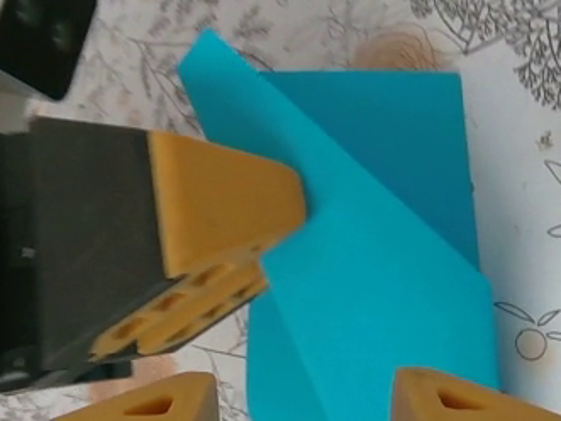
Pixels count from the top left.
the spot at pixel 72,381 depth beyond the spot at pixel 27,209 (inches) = 1.0
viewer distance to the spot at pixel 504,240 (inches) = 7.1
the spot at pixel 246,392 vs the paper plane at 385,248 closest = paper plane at 385,248
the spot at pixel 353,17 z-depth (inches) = 9.0
